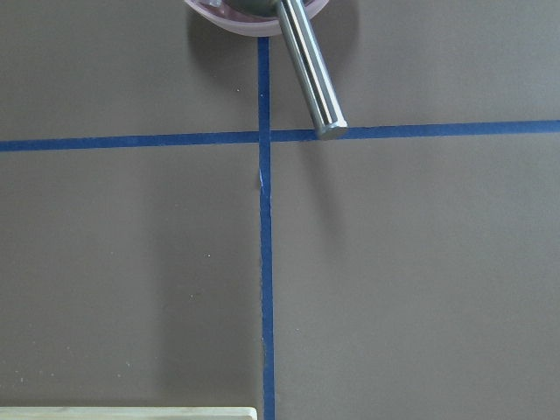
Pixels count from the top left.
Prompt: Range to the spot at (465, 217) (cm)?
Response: 34 centimetres, roughly.

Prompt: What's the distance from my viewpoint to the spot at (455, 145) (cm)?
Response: Maybe 34 centimetres.

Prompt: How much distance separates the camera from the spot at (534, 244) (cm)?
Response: Roughly 34 centimetres.

